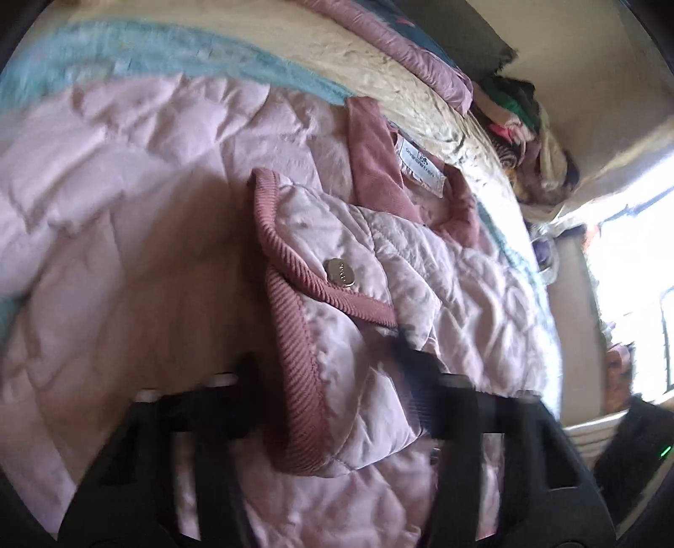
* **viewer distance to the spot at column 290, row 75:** 25.4 cm.
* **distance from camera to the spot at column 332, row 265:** 11.2 cm.
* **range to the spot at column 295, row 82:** 25.3 cm.
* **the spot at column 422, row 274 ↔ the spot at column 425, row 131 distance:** 44.7 cm.
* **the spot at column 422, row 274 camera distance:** 16.4 cm.
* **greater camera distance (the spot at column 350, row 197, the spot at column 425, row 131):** The spot at column 425, row 131.
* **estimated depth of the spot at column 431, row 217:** 26.8 cm.
